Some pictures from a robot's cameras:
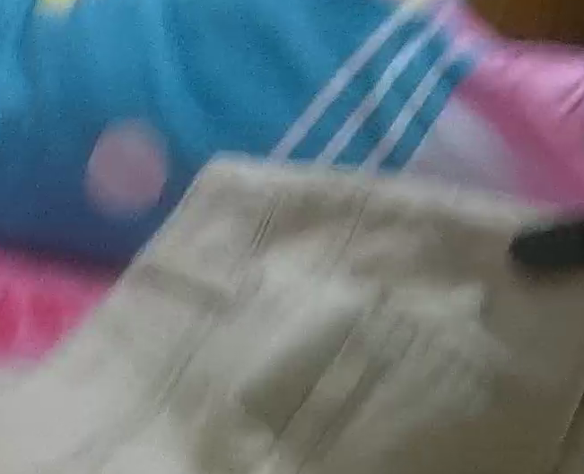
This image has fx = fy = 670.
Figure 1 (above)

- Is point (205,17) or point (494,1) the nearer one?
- point (205,17)
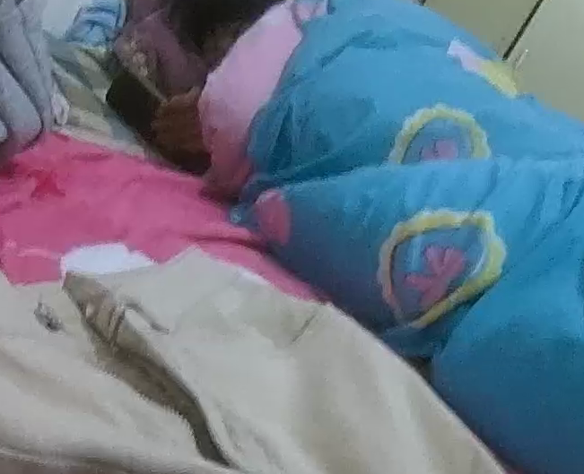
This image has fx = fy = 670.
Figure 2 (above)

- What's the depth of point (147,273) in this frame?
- ~42.4cm
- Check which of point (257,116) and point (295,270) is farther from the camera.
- point (257,116)
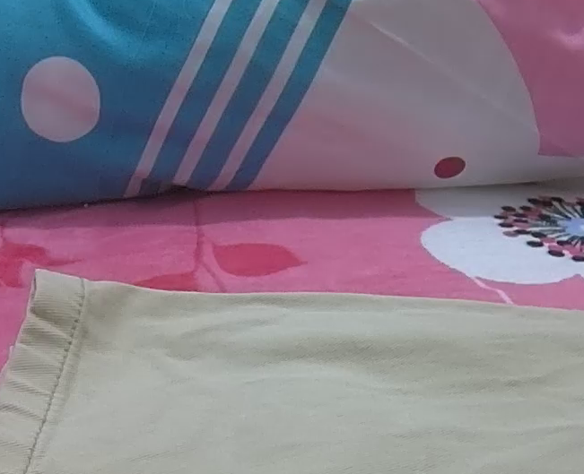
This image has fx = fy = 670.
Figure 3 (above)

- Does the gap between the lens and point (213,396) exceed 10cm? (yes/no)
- yes
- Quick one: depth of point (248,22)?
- ~40.3cm
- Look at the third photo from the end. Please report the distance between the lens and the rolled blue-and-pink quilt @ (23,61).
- ~49.9cm
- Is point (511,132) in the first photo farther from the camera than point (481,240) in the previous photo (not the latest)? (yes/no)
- no
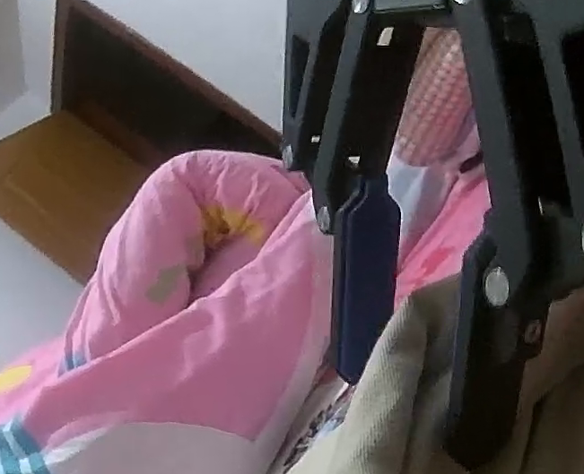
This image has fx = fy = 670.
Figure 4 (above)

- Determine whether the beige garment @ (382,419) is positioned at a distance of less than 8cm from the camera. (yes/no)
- no
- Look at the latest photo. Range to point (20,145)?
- ~308.3cm
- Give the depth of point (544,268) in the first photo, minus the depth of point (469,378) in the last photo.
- 6.0cm
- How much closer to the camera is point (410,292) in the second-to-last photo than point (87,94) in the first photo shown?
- 12.2cm
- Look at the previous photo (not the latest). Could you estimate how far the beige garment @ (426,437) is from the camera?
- ~18.0cm
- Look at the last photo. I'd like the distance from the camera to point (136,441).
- ~54.8cm
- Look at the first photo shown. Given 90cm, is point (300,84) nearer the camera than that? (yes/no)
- yes
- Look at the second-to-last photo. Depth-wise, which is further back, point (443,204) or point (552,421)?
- point (443,204)
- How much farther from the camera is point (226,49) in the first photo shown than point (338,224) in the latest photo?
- 28.9cm
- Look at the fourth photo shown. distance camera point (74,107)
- ~336.3cm
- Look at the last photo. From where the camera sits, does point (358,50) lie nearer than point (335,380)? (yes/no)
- yes
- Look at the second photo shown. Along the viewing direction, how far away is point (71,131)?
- ~70.0cm
